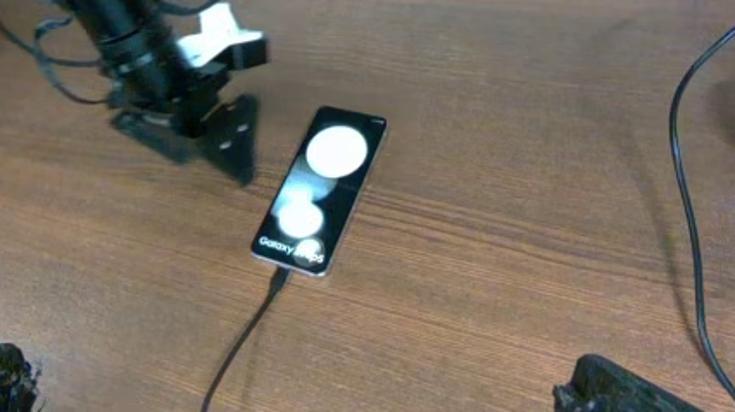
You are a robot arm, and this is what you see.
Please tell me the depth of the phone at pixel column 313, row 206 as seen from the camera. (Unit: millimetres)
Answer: 492
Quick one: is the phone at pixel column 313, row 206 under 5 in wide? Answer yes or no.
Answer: Yes.
